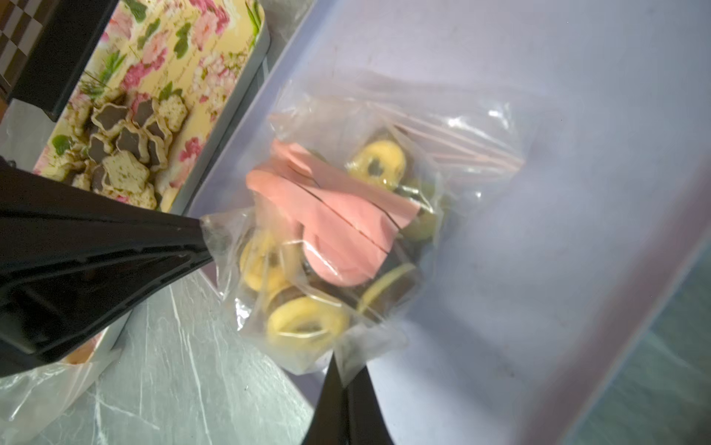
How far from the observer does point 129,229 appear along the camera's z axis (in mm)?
95

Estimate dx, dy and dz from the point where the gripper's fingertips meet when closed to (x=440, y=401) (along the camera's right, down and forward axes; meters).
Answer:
(0.043, 0.030, 0.021)

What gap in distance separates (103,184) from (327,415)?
253 mm

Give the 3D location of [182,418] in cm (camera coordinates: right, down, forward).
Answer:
(-10.9, 12.5, 16.5)

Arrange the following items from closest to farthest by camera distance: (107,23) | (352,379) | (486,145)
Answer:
(352,379), (486,145), (107,23)

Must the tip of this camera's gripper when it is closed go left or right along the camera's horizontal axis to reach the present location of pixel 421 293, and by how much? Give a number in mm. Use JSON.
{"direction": "right", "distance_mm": 37}

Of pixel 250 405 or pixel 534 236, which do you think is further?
pixel 250 405

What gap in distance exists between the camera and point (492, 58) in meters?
0.135

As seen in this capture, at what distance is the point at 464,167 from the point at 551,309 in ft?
0.233

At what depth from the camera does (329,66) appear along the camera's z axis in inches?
6.74

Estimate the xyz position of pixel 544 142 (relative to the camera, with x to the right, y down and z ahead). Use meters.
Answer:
(0.095, -0.033, 0.120)

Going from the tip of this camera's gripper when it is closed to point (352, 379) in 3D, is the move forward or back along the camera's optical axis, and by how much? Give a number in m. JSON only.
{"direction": "back", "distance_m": 0.020}

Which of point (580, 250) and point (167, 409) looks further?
point (167, 409)

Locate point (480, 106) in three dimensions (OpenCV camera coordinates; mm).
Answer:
(71, -55, 133)

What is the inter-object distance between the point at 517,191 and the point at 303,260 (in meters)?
0.106

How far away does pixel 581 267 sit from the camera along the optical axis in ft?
0.353

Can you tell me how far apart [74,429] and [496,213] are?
0.343m

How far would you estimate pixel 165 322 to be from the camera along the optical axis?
184 mm

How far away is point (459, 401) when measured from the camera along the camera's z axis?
11.4 cm

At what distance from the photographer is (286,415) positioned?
0.141m

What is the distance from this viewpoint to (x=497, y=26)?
0.137 metres

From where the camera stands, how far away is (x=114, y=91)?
9.19 inches

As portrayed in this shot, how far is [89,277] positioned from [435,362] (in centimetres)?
16.3

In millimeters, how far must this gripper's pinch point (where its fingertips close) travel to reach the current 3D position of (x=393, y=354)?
41

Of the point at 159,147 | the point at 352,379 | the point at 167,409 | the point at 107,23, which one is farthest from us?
the point at 107,23

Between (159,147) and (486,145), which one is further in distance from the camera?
(159,147)

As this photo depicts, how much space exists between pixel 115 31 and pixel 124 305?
0.308m
